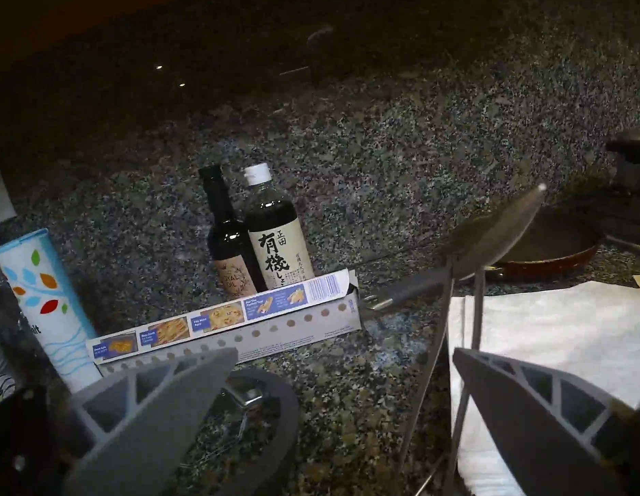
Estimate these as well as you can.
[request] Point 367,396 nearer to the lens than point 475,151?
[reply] Yes.
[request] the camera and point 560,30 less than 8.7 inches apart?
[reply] No.
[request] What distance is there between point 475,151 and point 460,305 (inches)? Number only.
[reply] 14.3
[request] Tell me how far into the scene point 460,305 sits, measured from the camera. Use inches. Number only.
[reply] 11.6
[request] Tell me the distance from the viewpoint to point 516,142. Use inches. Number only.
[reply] 21.9
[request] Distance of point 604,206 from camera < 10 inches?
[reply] No.
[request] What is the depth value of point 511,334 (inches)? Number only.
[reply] 9.4
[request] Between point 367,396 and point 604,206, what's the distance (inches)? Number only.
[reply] 19.7
